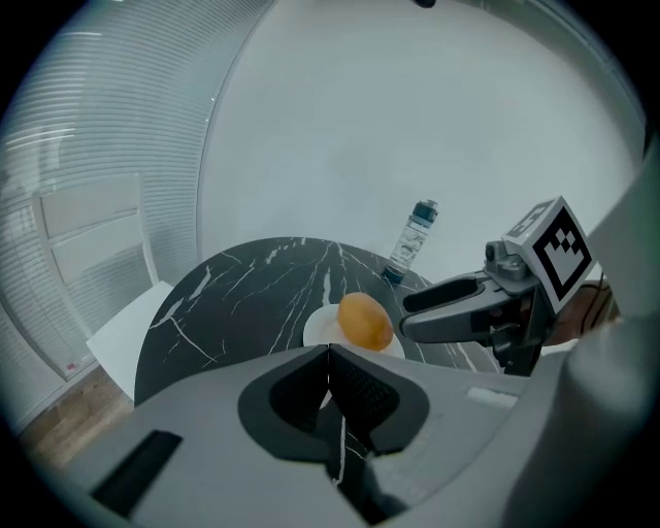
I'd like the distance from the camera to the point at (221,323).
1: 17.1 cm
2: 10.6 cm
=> 1
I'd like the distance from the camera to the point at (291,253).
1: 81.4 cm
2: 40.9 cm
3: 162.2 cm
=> 2
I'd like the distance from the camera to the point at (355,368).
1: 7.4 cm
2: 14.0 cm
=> 1
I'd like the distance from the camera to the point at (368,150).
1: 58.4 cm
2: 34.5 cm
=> 1
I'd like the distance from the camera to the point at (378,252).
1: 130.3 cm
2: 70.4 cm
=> 2
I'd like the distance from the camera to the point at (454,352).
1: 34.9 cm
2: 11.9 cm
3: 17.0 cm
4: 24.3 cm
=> 4
